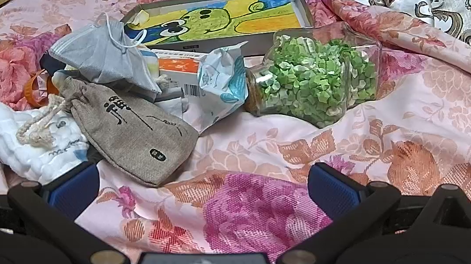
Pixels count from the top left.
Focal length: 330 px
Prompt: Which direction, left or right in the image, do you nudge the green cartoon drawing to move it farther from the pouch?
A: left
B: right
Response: B

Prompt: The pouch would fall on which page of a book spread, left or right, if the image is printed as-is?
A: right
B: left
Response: B

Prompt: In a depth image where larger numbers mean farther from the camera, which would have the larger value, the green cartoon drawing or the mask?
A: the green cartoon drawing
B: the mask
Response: A

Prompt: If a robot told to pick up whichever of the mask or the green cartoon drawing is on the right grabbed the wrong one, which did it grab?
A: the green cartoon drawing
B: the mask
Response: B

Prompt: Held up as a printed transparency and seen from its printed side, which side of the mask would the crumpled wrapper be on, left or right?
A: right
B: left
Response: A

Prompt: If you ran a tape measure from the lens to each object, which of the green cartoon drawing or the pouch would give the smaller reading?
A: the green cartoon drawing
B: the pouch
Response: B

